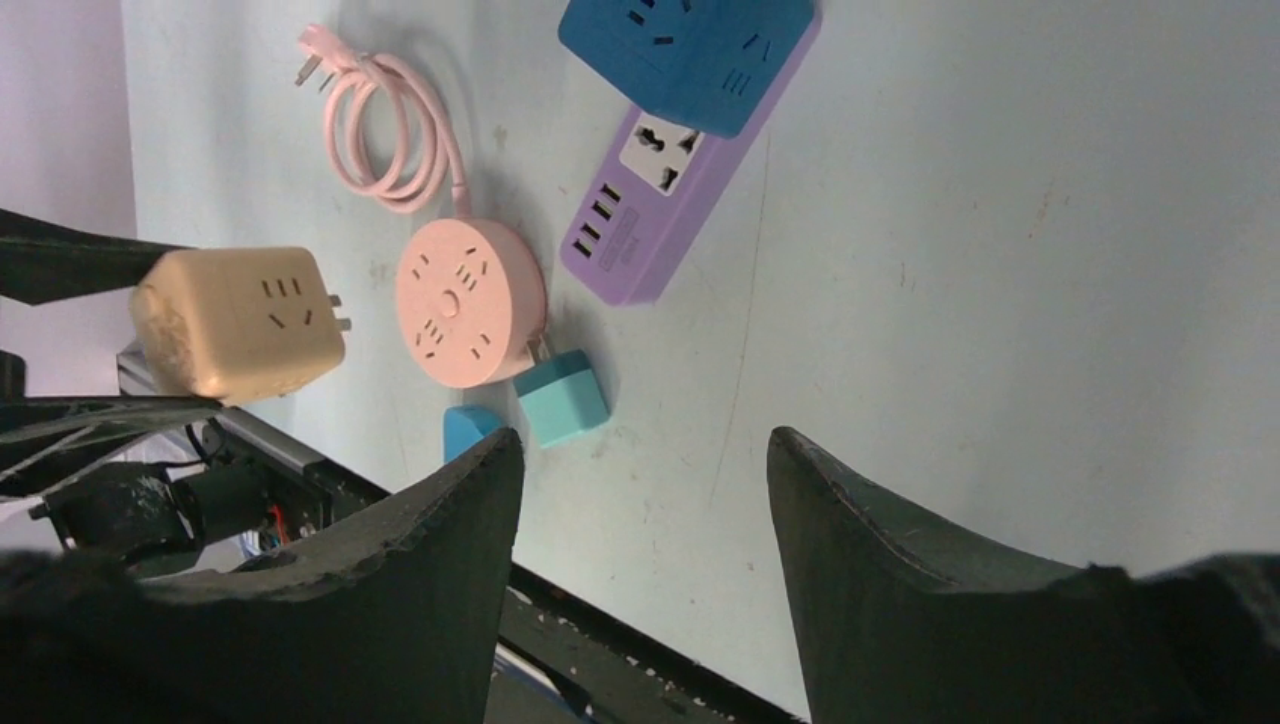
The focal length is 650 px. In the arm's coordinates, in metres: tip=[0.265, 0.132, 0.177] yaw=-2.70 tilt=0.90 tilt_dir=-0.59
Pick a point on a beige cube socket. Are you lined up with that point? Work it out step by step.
Beige cube socket: at (237, 325)
Where the gripper would land if lowered vertically: (857, 353)
Gap right in the image ≈ -0.193 m
Gap up in the image ≈ 0.020 m
Image right, in the arm's axes = (cos(yaw), sin(yaw)) = (cos(-2.70), sin(-2.70)) = (-0.904, -0.427)
Image up, in the arm's axes = (-sin(yaw), cos(yaw)) = (0.427, -0.904)
Move = gap right * image right + gap up * image up = -0.193 * (-0.904, -0.427) + 0.020 * (0.427, -0.904) = (0.183, 0.064) m
Target = tip + move = (0.265, 0.132) + (0.183, 0.064) = (0.448, 0.196) m
Distance to move = sqrt(0.183^2 + 0.064^2) = 0.194 m
Lined up (within 0.02 m)? 0.194 >= 0.02, so no
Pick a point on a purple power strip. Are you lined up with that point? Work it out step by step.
Purple power strip: at (637, 225)
Where the gripper would land if lowered vertically: (857, 353)
Gap right in the image ≈ -0.095 m
Gap up in the image ≈ 0.059 m
Image right, in the arm's axes = (cos(yaw), sin(yaw)) = (cos(-2.70), sin(-2.70)) = (-0.904, -0.427)
Image up, in the arm's axes = (-sin(yaw), cos(yaw)) = (0.427, -0.904)
Move = gap right * image right + gap up * image up = -0.095 * (-0.904, -0.427) + 0.059 * (0.427, -0.904) = (0.111, -0.013) m
Target = tip + move = (0.265, 0.132) + (0.111, -0.013) = (0.376, 0.119) m
Distance to move = sqrt(0.111^2 + (-0.013)^2) = 0.112 m
Lined up (within 0.02 m)? 0.112 >= 0.02, so no
